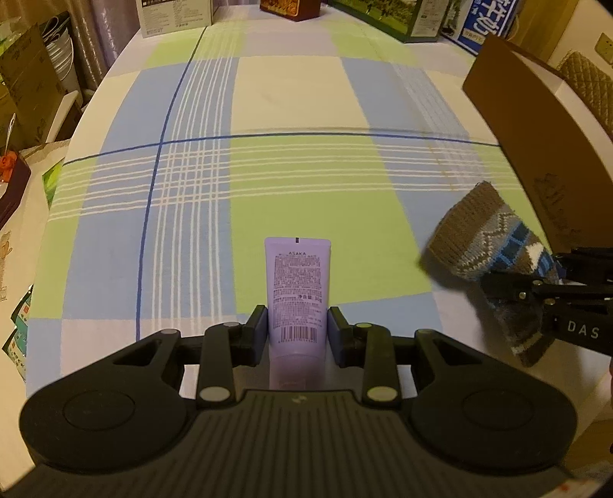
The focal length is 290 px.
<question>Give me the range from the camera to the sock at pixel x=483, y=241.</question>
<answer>16.3 cm</answer>
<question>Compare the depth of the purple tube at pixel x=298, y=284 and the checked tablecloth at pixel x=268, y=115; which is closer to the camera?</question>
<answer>The purple tube</answer>
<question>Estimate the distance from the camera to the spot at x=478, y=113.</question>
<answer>33.4 cm</answer>
